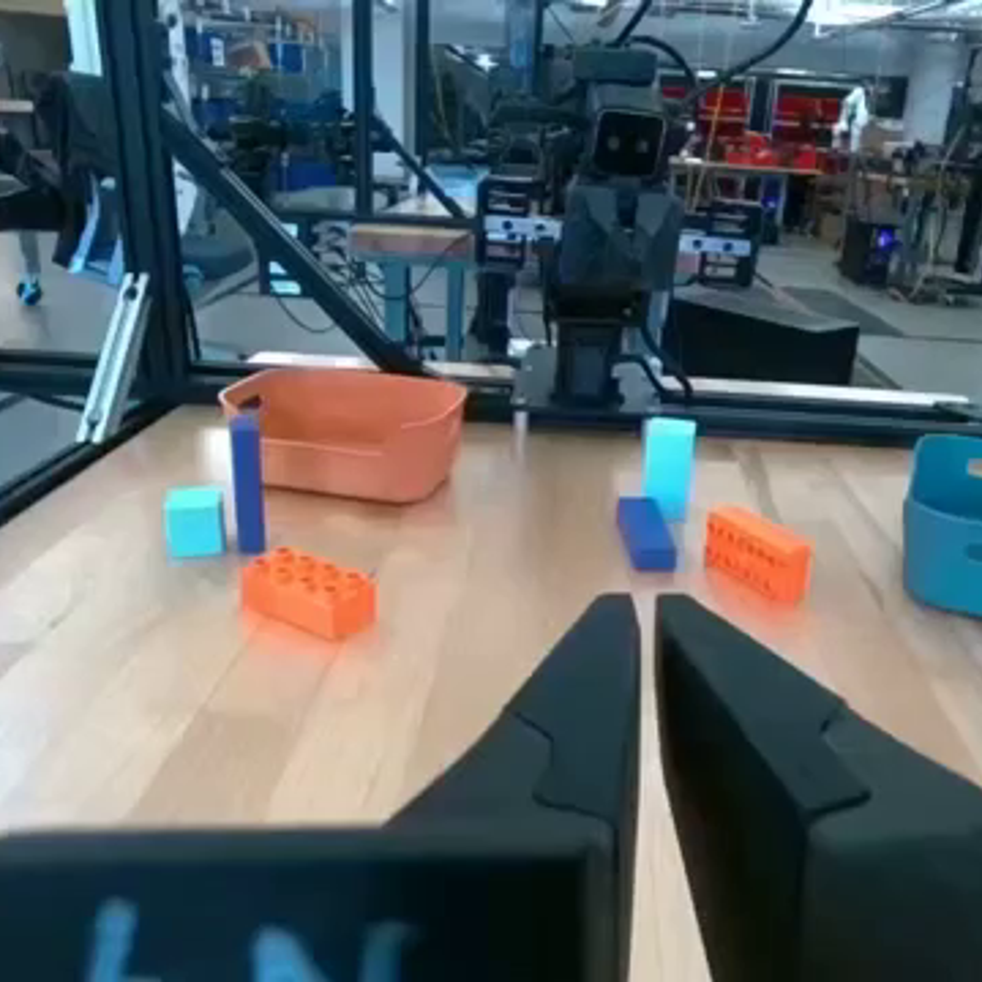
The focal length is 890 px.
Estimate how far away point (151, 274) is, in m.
0.70
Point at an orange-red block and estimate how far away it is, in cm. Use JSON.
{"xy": [754, 549], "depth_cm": 49.1}
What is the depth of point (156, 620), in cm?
43.1
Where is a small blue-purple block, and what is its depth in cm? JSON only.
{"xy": [645, 530], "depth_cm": 53.3}
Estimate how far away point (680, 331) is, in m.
2.73
